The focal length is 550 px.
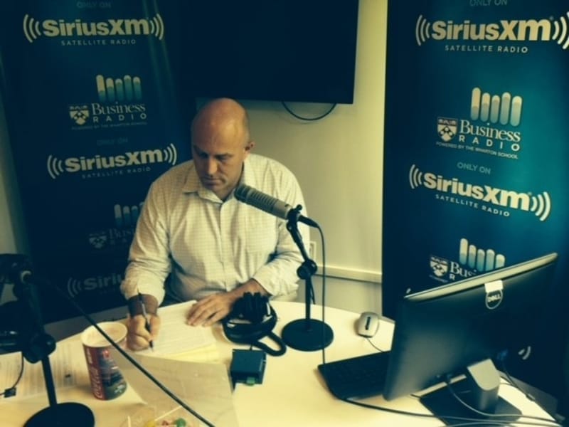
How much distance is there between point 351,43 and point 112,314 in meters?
1.72

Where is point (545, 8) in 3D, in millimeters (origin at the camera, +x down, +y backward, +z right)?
(-655, -1747, 834)

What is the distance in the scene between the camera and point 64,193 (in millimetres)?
2416

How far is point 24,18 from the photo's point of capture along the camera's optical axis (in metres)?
2.17

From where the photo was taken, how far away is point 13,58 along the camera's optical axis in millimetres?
2197

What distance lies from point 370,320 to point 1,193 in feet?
5.91

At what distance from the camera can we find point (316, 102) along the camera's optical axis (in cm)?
253

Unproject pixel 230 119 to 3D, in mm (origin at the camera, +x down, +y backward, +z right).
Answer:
(-324, -1883, -185)

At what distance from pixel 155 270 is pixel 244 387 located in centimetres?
71

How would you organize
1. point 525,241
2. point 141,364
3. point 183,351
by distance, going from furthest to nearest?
point 525,241, point 183,351, point 141,364

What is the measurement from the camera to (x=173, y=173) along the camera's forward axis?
2.03 metres

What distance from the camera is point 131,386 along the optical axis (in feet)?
4.03

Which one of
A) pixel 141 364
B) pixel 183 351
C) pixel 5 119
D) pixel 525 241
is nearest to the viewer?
pixel 141 364

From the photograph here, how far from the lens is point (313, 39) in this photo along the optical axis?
2404mm

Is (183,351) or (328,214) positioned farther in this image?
(328,214)

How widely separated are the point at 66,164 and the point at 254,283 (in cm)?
108

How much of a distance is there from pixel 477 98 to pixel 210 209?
3.43 ft

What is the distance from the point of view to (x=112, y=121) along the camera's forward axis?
7.97ft

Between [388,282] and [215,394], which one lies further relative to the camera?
[388,282]

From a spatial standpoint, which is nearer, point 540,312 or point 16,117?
point 540,312

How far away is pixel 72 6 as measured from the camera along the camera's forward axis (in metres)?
2.23

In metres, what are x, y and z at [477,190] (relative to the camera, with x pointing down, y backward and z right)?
(-0.09, -2.07, 0.73)

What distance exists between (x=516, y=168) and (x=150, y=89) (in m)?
1.56
